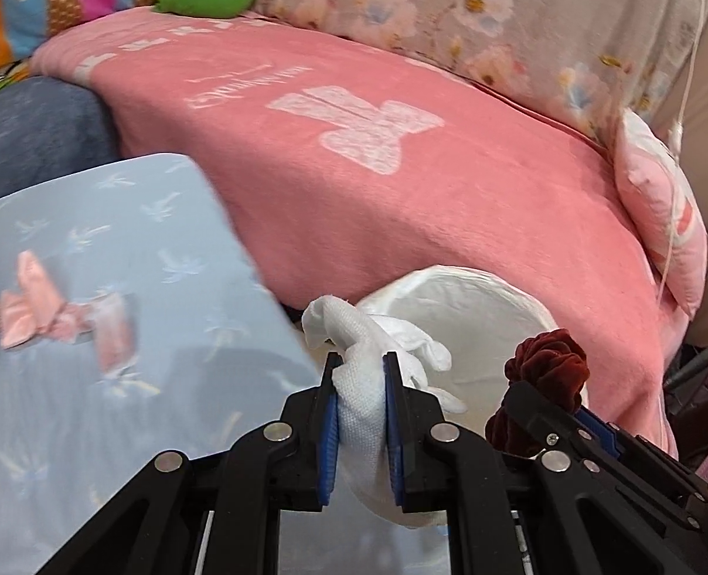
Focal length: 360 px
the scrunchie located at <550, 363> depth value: 14.0 cm.
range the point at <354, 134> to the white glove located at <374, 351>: 40.4 cm.
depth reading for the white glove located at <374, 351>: 11.9 cm.
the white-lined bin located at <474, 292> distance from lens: 38.9 cm.
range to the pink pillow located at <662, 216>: 47.0 cm.
